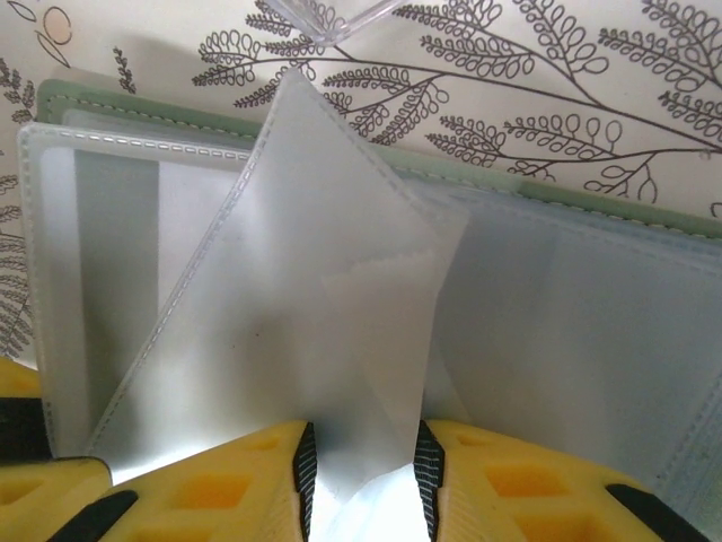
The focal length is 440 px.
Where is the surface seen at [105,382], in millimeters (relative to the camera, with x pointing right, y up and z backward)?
(-62, -27, -104)

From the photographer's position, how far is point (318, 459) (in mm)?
94

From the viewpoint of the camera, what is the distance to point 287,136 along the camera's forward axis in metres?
0.080

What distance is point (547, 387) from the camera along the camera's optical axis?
0.250 feet

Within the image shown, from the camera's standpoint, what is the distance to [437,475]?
8.0 cm

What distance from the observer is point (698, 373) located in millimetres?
69

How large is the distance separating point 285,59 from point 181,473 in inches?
2.91

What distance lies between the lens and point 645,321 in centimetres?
6.9

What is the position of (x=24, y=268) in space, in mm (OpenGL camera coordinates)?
(-91, 1, -117)

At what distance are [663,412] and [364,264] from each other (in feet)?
0.182

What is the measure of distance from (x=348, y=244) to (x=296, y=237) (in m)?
0.010

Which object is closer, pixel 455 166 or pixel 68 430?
pixel 455 166

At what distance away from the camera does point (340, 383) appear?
0.086 meters

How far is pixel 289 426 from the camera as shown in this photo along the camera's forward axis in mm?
86

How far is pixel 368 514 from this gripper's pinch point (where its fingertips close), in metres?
0.017

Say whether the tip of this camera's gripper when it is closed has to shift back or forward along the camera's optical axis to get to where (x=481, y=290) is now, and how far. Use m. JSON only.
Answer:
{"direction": "back", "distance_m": 0.019}

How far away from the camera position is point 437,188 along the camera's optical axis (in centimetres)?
7.5

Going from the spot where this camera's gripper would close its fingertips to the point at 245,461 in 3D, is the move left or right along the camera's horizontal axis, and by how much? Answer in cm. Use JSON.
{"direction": "left", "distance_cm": 2.1}

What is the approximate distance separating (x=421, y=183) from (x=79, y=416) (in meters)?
0.097

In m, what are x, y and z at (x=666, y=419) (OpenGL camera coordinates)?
(0.050, -0.025, -0.072)

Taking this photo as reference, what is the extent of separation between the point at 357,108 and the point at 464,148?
21 mm

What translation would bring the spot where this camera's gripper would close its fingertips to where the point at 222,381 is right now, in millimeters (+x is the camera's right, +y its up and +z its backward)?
(-32, 12, -1)

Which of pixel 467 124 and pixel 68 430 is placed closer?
pixel 467 124
